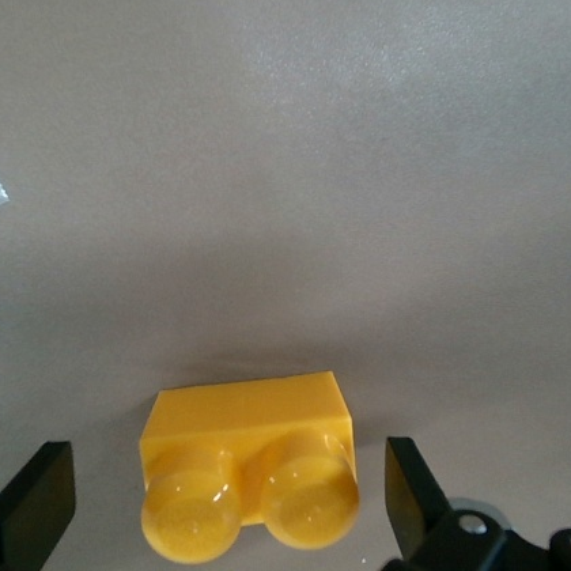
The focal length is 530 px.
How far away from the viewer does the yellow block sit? The camera is 6.1 in from the yellow block.
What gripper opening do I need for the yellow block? I'd say 2.4 in.
